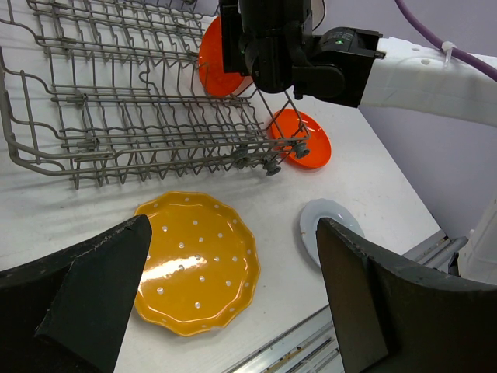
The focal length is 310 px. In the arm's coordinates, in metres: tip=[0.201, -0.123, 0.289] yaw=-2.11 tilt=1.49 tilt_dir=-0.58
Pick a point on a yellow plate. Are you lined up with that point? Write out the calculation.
Yellow plate: pixel (200, 272)
Spot straight below the gripper: (132, 321)
Error right in the image ≈ 0.076 m
Error up in the image ≈ 0.069 m
Image right, in the arm's axes = (cos(yaw), sin(yaw)) = (cos(-2.11), sin(-2.11)) = (-0.513, -0.858)
Image up, in the arm's axes = (-sin(yaw), cos(yaw)) = (0.858, -0.513)
Move = error right × image right + error up × image up = 0.076 × (-0.513, -0.858) + 0.069 × (0.858, -0.513) = (0.020, -0.101) m
New position = tip + move = (0.201, -0.123) + (0.020, -0.101) = (0.221, -0.224) m
Distance to move = √(0.020² + (-0.101)²) = 0.103 m
Lined up (within 0.02 m)? 0.103 ≥ 0.02, so no
